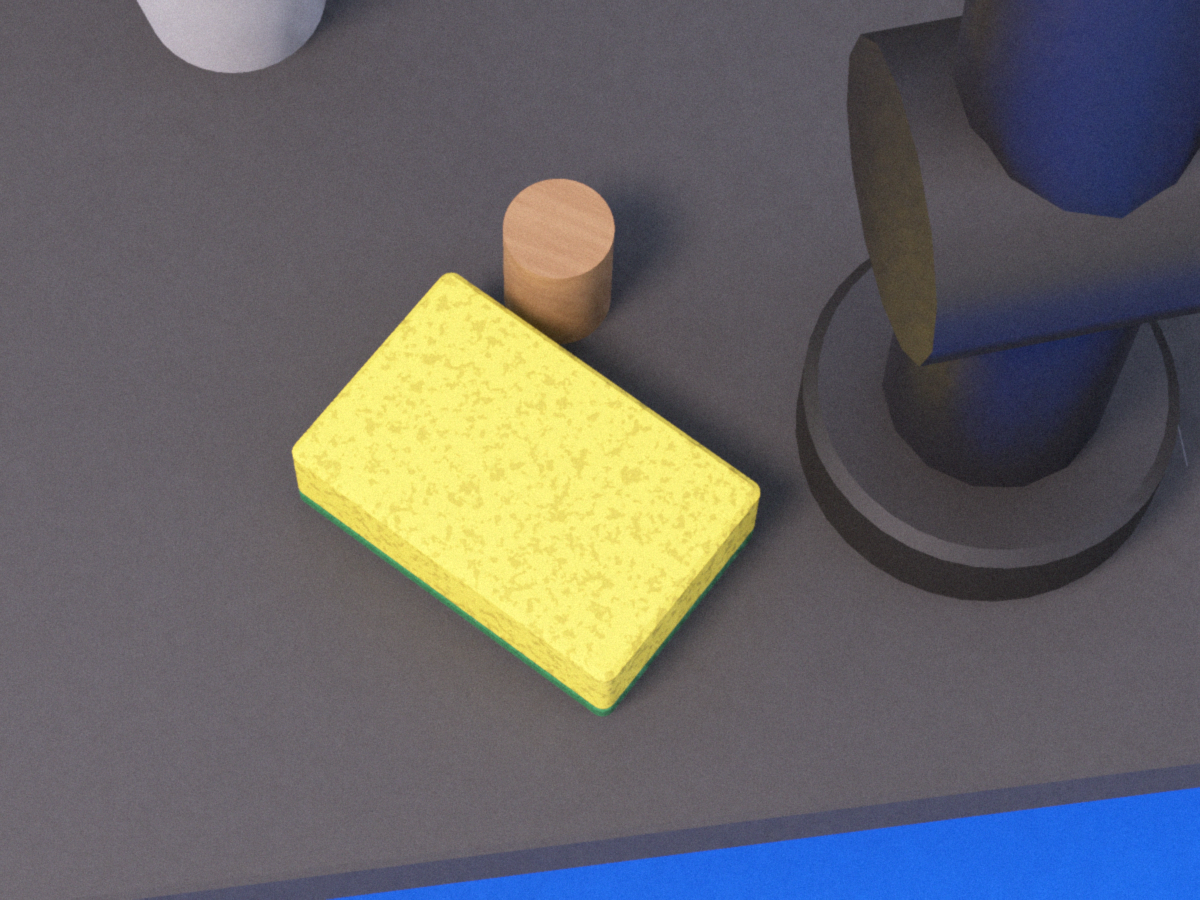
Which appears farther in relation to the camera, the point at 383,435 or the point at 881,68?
the point at 383,435

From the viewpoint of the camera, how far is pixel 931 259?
29.66 inches

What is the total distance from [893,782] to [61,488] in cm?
25.6

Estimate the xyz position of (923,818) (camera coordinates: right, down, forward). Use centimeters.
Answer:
(9.4, 10.7, 92.4)

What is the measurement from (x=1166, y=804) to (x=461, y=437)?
3.275 feet

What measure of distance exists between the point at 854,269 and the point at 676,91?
3.19 inches

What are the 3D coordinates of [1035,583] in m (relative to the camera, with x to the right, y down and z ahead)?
(0.124, 0.038, 0.912)

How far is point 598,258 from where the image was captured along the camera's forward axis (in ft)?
3.006

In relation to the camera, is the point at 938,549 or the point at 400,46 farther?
the point at 400,46

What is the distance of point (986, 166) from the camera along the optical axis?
748 mm

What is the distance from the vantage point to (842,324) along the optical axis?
0.921 metres

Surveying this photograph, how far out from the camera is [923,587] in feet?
3.020

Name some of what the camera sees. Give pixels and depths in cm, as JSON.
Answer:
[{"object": "sponge", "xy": [526, 492], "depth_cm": 89.9}]

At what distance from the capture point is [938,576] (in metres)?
0.909

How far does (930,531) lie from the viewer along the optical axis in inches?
35.28

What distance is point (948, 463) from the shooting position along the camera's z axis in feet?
2.939

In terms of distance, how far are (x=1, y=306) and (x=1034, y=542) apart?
31.5 centimetres

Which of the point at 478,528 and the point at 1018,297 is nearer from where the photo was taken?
the point at 1018,297
